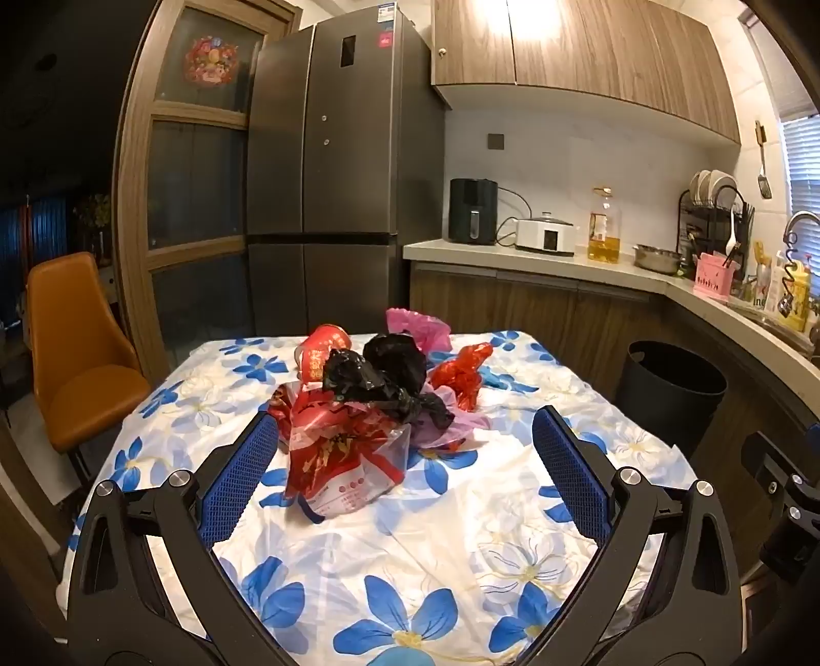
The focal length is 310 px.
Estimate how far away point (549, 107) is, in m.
1.126
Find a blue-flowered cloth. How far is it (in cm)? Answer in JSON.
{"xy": [459, 563], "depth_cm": 20.9}
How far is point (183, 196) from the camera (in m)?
0.947
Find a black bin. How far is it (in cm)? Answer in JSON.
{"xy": [670, 389], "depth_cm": 33.2}
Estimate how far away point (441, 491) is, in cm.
28.6
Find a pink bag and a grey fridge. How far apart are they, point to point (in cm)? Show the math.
Pink bag: at (431, 334), depth ≈ 53.8 cm
Grey fridge: at (346, 181), depth ≈ 98.6 cm
Offset in the image plane ≈ 57.1 cm
Depth offset = 98.6 − 53.8 = 44.8 cm
Total distance = √(offset in the image plane² + depth offset²) = √(57.1² + 44.8²) = 72.6 cm
